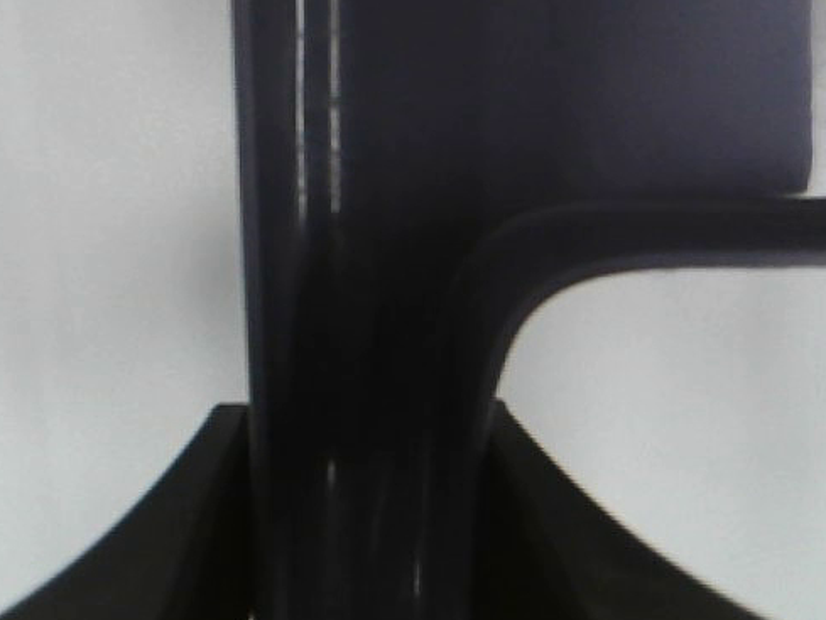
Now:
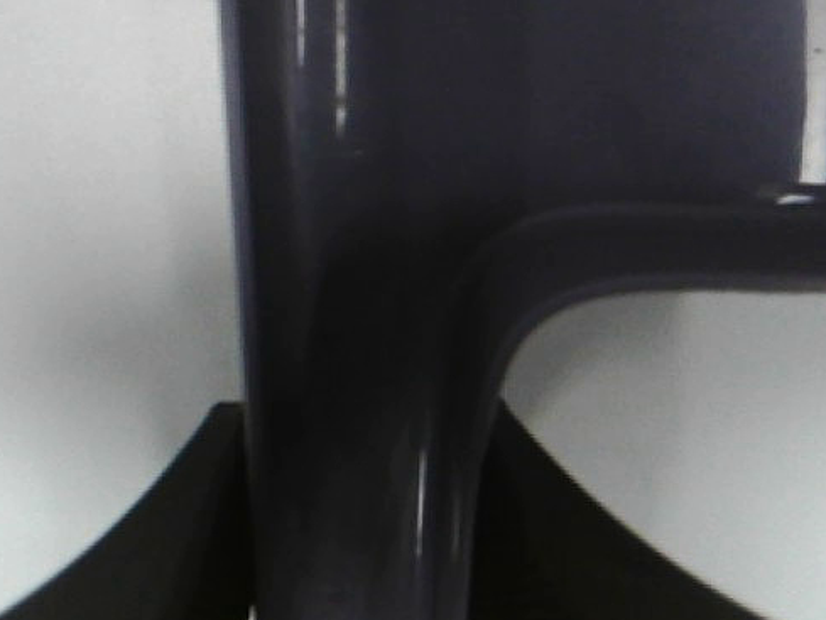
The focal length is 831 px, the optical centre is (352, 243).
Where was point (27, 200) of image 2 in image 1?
[128, 257]
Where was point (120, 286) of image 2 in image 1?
[185, 318]
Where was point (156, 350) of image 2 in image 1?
[205, 364]
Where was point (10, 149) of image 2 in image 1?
[122, 223]
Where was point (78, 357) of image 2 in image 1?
[149, 370]
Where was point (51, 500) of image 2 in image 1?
[116, 483]
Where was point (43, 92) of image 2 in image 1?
[148, 185]
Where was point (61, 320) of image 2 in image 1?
[141, 342]
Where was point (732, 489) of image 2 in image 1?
[594, 463]
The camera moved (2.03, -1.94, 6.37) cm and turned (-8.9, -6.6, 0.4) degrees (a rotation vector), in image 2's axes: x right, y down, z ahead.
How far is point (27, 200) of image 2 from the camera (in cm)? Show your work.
In image 1: (128, 257)
Lens distortion: small
Without the rotation = (128, 257) rotated by (8.9, 6.6, -0.4) degrees = (226, 129)
Disparity in x = 226 - 27 = 199 px
Pixels from centre = 226 - 352 = -126 px
Depth = (focal length * move right - pixels from centre * move ahead) / disparity = (831 * 2.03 - (-126) * 6.37) / 199 = (1686.93 - (-802.62)) / 199 = 2489.55 / 199 = 12.5 cm
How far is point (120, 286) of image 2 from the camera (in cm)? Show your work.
In image 1: (185, 318)
Lens distortion: small
Without the rotation = (185, 318) rotated by (8.9, 6.6, -0.4) degrees = (283, 189)
Disparity in x = 283 - 120 = 163 px
Pixels from centre = 283 - 352 = -69 px
Depth = (focal length * move right - pixels from centre * move ahead) / disparity = (831 * 2.03 - (-69) * 6.37) / 163 = (1686.93 - (-439.53)) / 163 = 2126.46 / 163 = 13.0 cm
